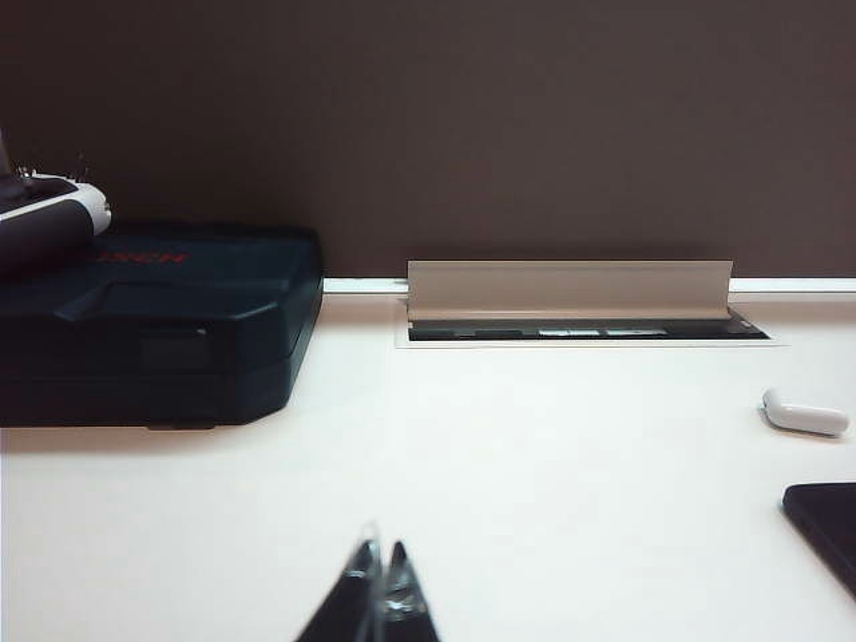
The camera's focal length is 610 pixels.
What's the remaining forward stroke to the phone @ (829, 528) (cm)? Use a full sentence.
The forward offset of the phone @ (829, 528) from the gripper's fingertips along the gripper's pointing direction is 18.8 centimetres.
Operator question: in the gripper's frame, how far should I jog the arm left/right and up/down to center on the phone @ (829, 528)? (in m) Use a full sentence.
In the gripper's frame, pointing the fingers straight at the phone @ (829, 528) calls for a shift of 0.233 metres right and 0.196 metres down.
